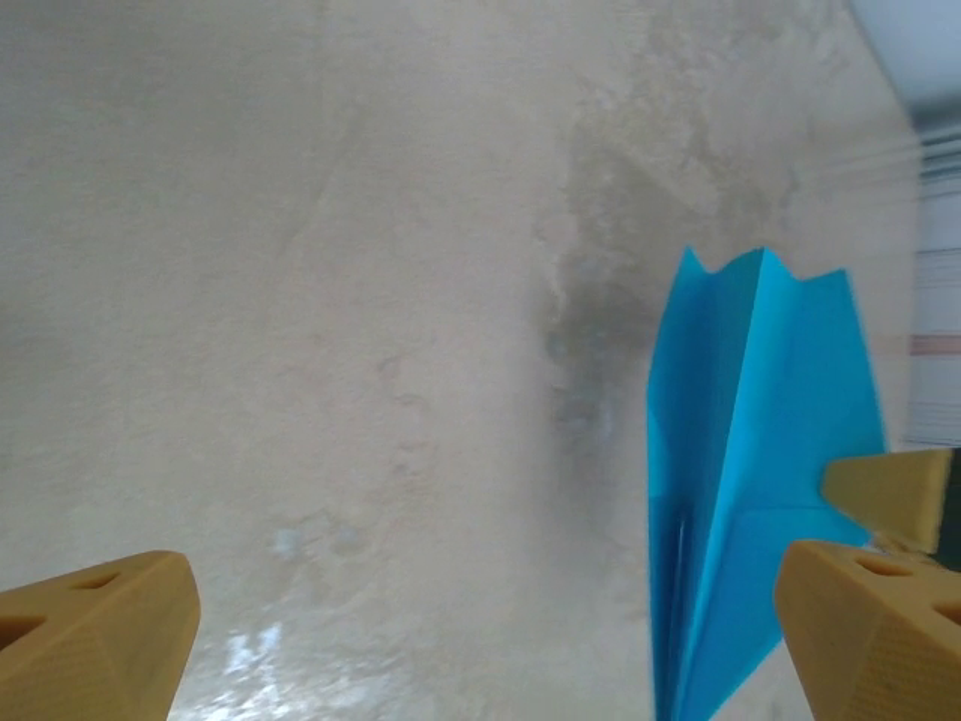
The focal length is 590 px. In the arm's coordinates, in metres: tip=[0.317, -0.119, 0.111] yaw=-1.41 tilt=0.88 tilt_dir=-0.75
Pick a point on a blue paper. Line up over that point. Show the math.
Blue paper: at (762, 397)
Going straight down, the gripper lands at: (244, 487)
Error right in the image ≈ 0.168 m
Error up in the image ≈ 0.024 m
Image right, in the arm's axes = (cos(yaw), sin(yaw)) = (cos(-1.41), sin(-1.41)) = (0.160, -0.987)
Image up, in the arm's axes = (-sin(yaw), cos(yaw)) = (0.987, 0.160)
Move = error right × image right + error up × image up = 0.168 × (0.160, -0.987) + 0.024 × (0.987, 0.160) = (0.051, -0.162) m
New position = tip + move = (0.317, -0.119) + (0.051, -0.162) = (0.368, -0.281) m
Length of the move = √(0.051² + (-0.162)²) = 0.170 m
Lined up before the move (within 0.02 m)? 0.170 ≥ 0.02, so no
